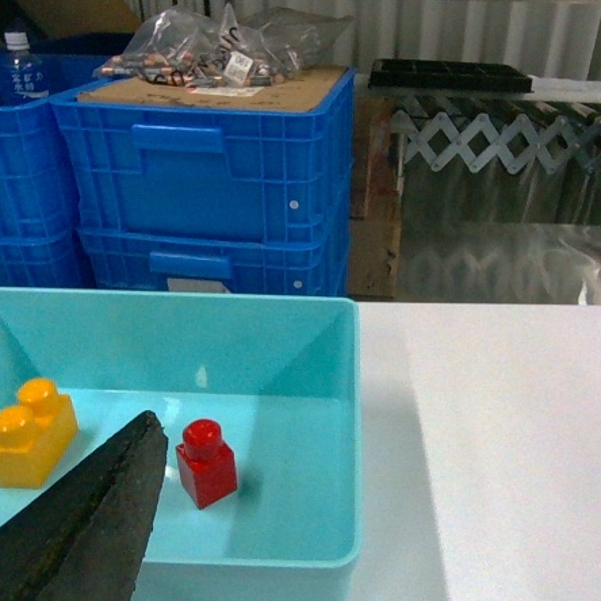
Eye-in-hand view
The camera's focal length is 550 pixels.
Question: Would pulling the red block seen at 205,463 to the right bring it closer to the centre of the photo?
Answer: Yes.

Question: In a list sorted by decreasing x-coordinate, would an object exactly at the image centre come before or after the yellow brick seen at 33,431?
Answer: Before.

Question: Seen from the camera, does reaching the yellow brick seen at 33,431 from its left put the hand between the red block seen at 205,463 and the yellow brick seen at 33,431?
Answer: No.

